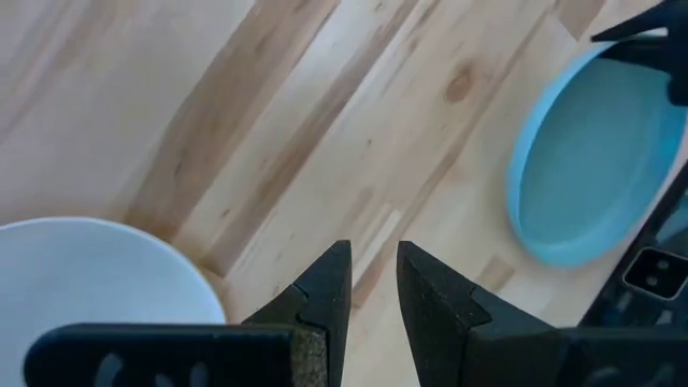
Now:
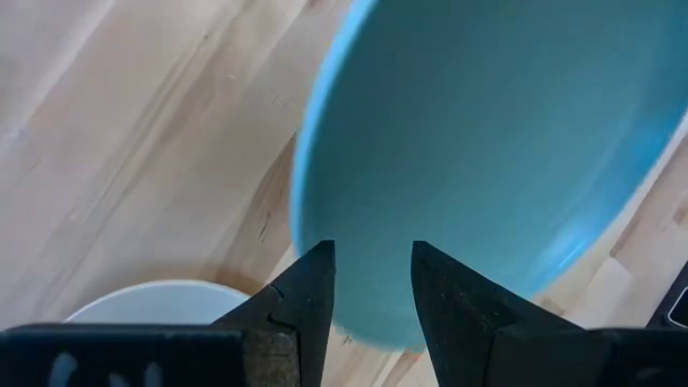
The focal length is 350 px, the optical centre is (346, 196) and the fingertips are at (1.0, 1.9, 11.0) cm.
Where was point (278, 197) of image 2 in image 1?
[196, 133]
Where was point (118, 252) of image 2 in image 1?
[10, 184]
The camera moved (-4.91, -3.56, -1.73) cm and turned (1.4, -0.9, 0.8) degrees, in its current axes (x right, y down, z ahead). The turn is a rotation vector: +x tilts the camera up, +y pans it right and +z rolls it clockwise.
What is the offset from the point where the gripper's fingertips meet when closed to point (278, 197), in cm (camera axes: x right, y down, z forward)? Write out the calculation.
Same point in image 1: (196, 133)
Lens distortion: small
Without the rotation = (196, 133) rotated by (-1.4, 0.9, -0.8) degrees = (202, 144)
Disparity in x = 202 - 278 = -76 px
Pixels from centre = 202 - 346 = -144 px
Depth = (focal length * move right - pixels from centre * move ahead) / disparity = (350 * (-4.91) - (-144) * (-1.73)) / (-76) = (-1718.5 - 249.12) / (-76) = -1967.62 / (-76) = 25.9 cm
Right of the camera = (x - centre x) * depth / focal length = (278 - 346) * 25.9 / 350 = -5.0 cm
Down from the camera = (y - centre y) * depth / focal length = (197 - 196) * 25.9 / 350 = 0.1 cm
From the fingertips = (right, down, depth) - fingertips = (-5.0, 0.1, 25.9) - (1.0, 1.9, 11.0) = (-6.0, -1.8, 14.9) cm
Is that point where the fingertips would close? no
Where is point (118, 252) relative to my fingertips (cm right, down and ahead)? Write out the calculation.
Same point in image 1: (10, 184)
Lens distortion: small
Without the rotation = (10, 184) rotated by (-1.4, 0.9, -0.8) degrees = (20, 197)
Disparity in x = 20 - 118 = -98 px
Pixels from centre = 20 - 346 = -326 px
Depth = (focal length * move right - pixels from centre * move ahead) / disparity = (350 * (-4.91) - (-326) * (-1.73)) / (-98) = (-1718.5 - 563.98) / (-98) = -2282.48 / (-98) = 23.3 cm
Right of the camera ~ -15.4 cm
Down from the camera ~ 3.7 cm
From the fingertips = (right, down, depth) - fingertips = (-15.4, 3.7, 23.3) - (1.0, 1.9, 11.0) = (-16.4, 1.8, 12.3) cm
Is that point where the fingertips would close? no
